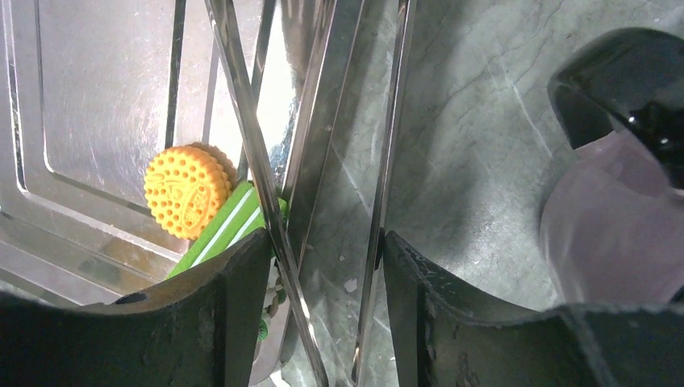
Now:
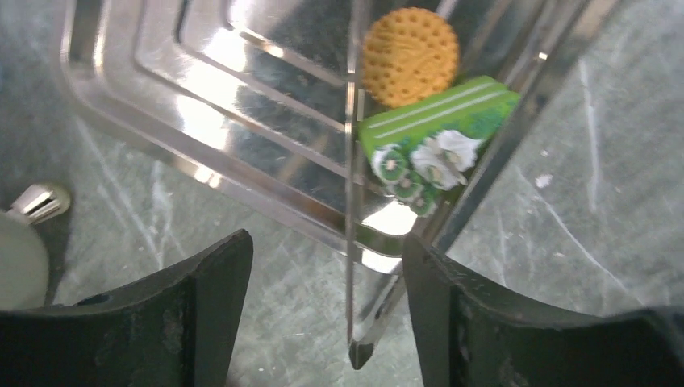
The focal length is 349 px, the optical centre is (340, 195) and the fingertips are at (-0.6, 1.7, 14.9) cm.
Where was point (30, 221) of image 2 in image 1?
out of view
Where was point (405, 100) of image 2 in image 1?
[191, 231]
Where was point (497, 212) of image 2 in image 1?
[319, 319]
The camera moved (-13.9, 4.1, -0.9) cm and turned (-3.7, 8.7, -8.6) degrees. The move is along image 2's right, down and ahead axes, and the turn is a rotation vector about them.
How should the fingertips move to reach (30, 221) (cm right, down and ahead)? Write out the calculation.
Match in image 1: out of view, so can't triangulate
Depth by eye ≈ 21.4 cm
Right of the camera ≈ -19.3 cm
Down from the camera ≈ 1.6 cm
Offset = (right, down, depth) - fingertips = (-19.3, 1.6, 21.4) - (-0.6, 1.7, 14.9) = (-18.7, -0.1, 6.5) cm
Would closing now pinch that exact spot? no
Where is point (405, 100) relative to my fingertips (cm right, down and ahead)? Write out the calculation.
Match in image 1: (191, 231)
Lens distortion: small
Without the rotation = (191, 231) rotated by (3.7, -8.7, 8.6) degrees = (122, 182)
Disparity in x = 122 - 405 = -283 px
Pixels from centre = 122 - 340 = -218 px
Depth = (focal length * move right - pixels from centre * move ahead) / disparity = (349 * (-13.9) - (-218) * (-0.9)) / (-283) = (-4851.1 - 196.2) / (-283) = -5047.3 / (-283) = 17.8 cm
Right of the camera = (x - centre x) * depth / focal length = (405 - 340) * 17.8 / 349 = 3.3 cm
Down from the camera = (y - centre y) * depth / focal length = (100 - 195) * 17.8 / 349 = -4.8 cm
Offset = (right, down, depth) - fingertips = (3.3, -4.8, 17.8) - (-0.6, 1.7, 14.9) = (3.9, -6.5, 2.9) cm
Would closing now pinch that exact spot? no
